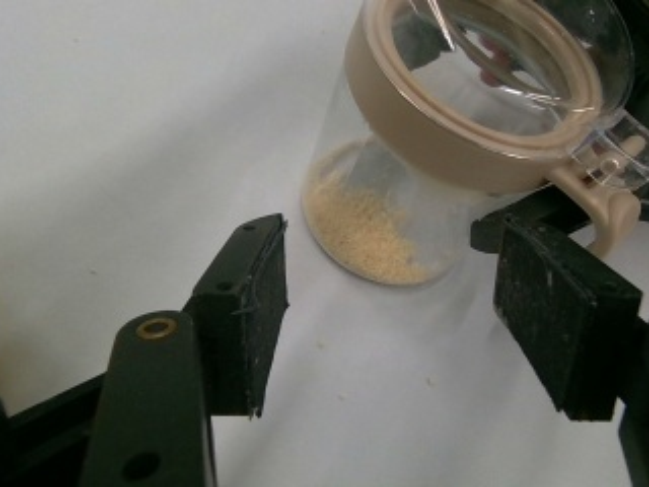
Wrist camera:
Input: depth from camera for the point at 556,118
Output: The point at 556,118 sits about 13 cm away.
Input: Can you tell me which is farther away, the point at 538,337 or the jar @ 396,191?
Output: The jar @ 396,191, by depth.
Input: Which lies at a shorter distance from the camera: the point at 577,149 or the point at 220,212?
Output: The point at 577,149, it seems.
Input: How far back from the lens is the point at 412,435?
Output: I'd estimate 16 cm.
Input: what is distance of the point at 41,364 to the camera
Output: The depth is 15 cm.
